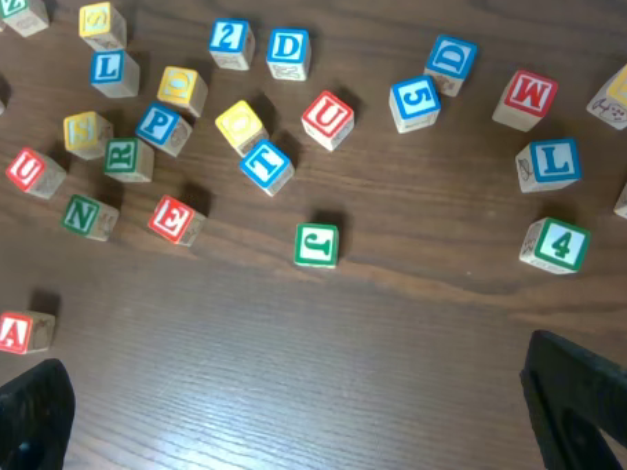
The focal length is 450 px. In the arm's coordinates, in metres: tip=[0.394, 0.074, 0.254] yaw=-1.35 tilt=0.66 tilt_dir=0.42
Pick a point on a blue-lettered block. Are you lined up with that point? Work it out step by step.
Blue-lettered block: pixel (163, 127)
Going straight down, the gripper lands at: (335, 337)
Gap right in the picture ≈ -0.136 m
Gap up in the picture ≈ 0.167 m
Picture right, in the arm's axes = (cos(yaw), sin(yaw)) = (cos(-1.35), sin(-1.35)) = (0.219, -0.976)
Picture up, in the arm's axes = (-sin(yaw), cos(yaw)) = (0.976, 0.219)
Move = gap right * picture right + gap up * picture up = -0.136 * (0.219, -0.976) + 0.167 * (0.976, 0.219) = (0.133, 0.169) m
Goal = tip + move = (0.394, 0.074) + (0.133, 0.169) = (0.527, 0.243) m
Distance to move = sqrt(0.133^2 + 0.169^2) = 0.215 m
Lined up (within 0.02 m)? 0.215 >= 0.02, so no
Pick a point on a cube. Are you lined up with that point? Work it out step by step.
Cube: pixel (529, 93)
Going straight down, the gripper lands at: (335, 337)
Gap right in the picture ≈ 0.146 m
Gap up in the picture ≈ 0.174 m
Picture right, in the arm's axes = (cos(yaw), sin(yaw)) = (cos(-1.35), sin(-1.35)) = (0.219, -0.976)
Picture up, in the arm's axes = (-sin(yaw), cos(yaw)) = (0.976, 0.219)
Move = gap right * picture right + gap up * picture up = 0.146 * (0.219, -0.976) + 0.174 * (0.976, 0.219) = (0.202, -0.104) m
Goal = tip + move = (0.394, 0.074) + (0.202, -0.104) = (0.596, -0.030) m
Distance to move = sqrt(0.202^2 + (-0.104)^2) = 0.227 m
Lined up (within 0.02 m)? 0.227 >= 0.02, so no
